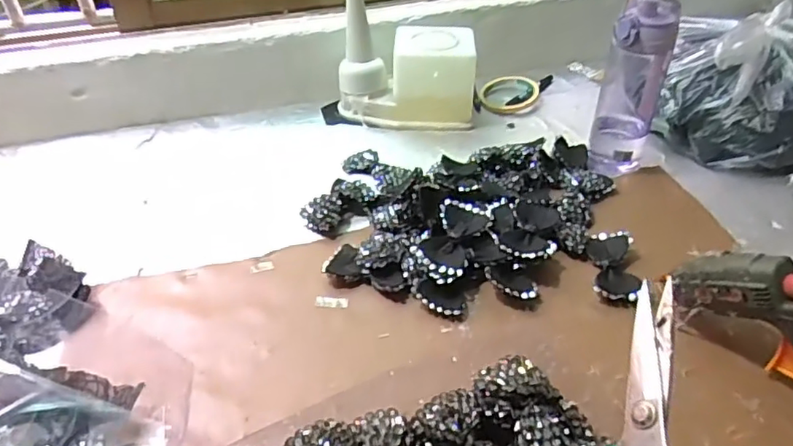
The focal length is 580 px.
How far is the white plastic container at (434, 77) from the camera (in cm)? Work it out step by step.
Opposite edges: (439, 26), (439, 126)
Actual span ≈ 14.4 cm
Span in the image = 126 - 26 = 100 px
Distance from the camera = focal length × actual span / span in the image = 580 × 14.4 / 100 = 83.5 cm
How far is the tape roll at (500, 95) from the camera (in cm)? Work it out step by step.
Opposite edges: (477, 94), (540, 94)
Actual span ≈ 9.8 cm
Span in the image = 540 - 477 = 63 px
Distance from the camera = focal length × actual span / span in the image = 580 × 9.8 / 63 = 90.2 cm
